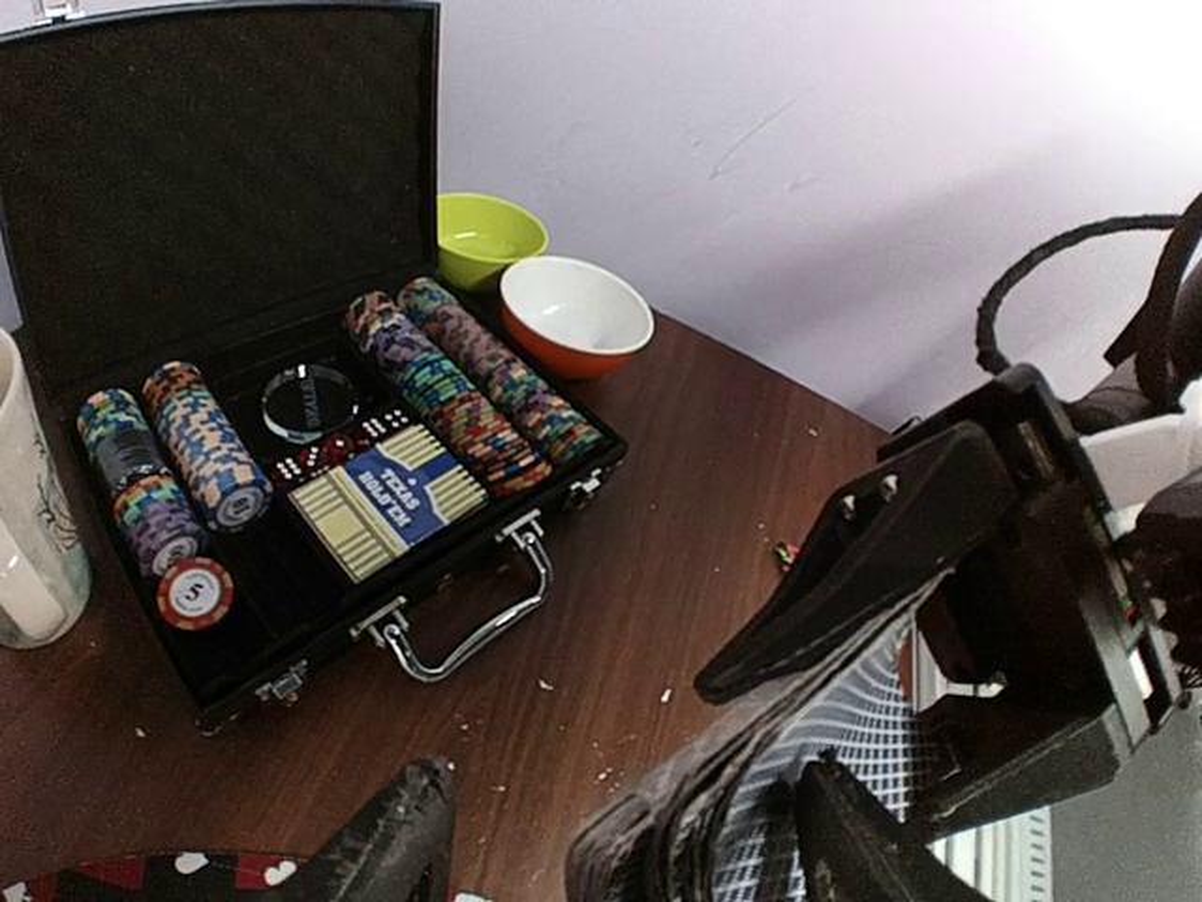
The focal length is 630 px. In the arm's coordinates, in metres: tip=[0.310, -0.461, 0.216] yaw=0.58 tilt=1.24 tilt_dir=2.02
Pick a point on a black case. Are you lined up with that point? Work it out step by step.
Black case: pixel (218, 170)
Spot straight below the gripper: (625, 792)
Gap right in the picture ≈ -0.233 m
Gap up in the picture ≈ 0.300 m
Picture right, in the arm's axes = (cos(yaw), sin(yaw)) = (cos(0.58), sin(0.58)) = (0.836, 0.548)
Picture up, in the arm's axes = (-sin(yaw), cos(yaw)) = (-0.548, 0.836)
Move = gap right × picture right + gap up × picture up = -0.233 × (0.836, 0.548) + 0.300 × (-0.548, 0.836) = (-0.359, 0.123) m
New position = tip + move = (0.310, -0.461) + (-0.359, 0.123) = (-0.049, -0.338) m
Length of the move = √((-0.359)² + 0.123²) = 0.379 m
Lined up (within 0.02 m)? 0.379 ≥ 0.02, so no
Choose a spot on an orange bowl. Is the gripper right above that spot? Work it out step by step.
Orange bowl: pixel (573, 314)
Spot straight below the gripper: (625, 792)
Gap right in the picture ≈ 0.012 m, after correcting for the viewing angle (in raw pixels, the point is left of the landing spot)
Gap up in the picture ≈ 0.400 m
Picture right, in the arm's axes = (cos(yaw), sin(yaw)) = (cos(0.58), sin(0.58)) = (0.836, 0.548)
Picture up, in the arm's axes = (-sin(yaw), cos(yaw)) = (-0.548, 0.836)
Move = gap right × picture right + gap up × picture up = 0.012 × (0.836, 0.548) + 0.400 × (-0.548, 0.836) = (-0.209, 0.341) m
New position = tip + move = (0.310, -0.461) + (-0.209, 0.341) = (0.101, -0.120) m
Length of the move = √((-0.209)² + 0.341²) = 0.400 m
Lined up (within 0.02 m)? 0.400 ≥ 0.02, so no
